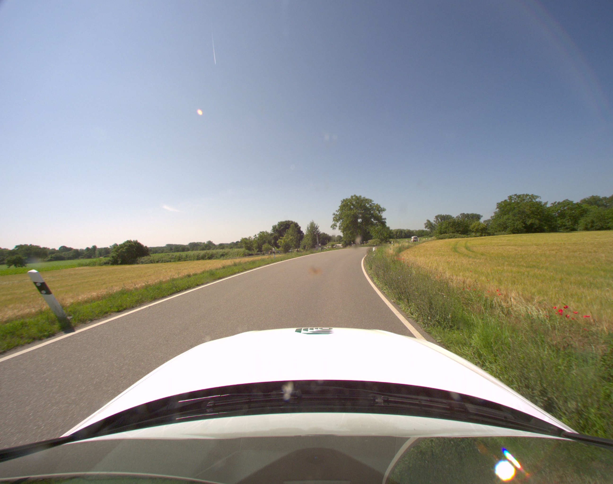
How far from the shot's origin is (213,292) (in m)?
6.82

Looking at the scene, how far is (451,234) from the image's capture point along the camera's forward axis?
2688 inches

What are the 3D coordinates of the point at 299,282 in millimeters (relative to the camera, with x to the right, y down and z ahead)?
(-406, 1545, 8573)

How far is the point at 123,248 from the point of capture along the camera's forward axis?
6517 cm

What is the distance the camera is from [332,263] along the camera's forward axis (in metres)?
15.5

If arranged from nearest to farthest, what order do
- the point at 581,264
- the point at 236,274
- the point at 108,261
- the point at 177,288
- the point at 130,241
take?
1. the point at 177,288
2. the point at 236,274
3. the point at 581,264
4. the point at 108,261
5. the point at 130,241

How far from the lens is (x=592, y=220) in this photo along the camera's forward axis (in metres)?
70.3

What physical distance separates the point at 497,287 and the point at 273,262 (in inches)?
489

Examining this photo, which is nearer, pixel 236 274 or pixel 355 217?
pixel 236 274

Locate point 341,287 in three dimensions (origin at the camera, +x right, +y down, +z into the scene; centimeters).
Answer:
(101, 153, 757)

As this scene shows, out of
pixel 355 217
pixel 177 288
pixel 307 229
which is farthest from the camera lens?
pixel 355 217

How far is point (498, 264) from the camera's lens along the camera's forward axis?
539 inches

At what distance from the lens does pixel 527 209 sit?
7031cm

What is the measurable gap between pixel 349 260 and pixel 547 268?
10.8 m

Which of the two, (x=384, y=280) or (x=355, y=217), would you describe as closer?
(x=384, y=280)

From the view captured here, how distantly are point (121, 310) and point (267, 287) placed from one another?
3.70 metres

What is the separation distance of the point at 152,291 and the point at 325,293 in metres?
4.81

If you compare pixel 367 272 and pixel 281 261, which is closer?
pixel 367 272

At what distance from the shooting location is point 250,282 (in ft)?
28.2

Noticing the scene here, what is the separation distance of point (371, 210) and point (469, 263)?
1419 inches

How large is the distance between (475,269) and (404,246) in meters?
24.3

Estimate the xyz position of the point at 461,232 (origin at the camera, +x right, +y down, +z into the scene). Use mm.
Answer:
(48324, -2483, 73682)

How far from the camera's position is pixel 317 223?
41532 millimetres
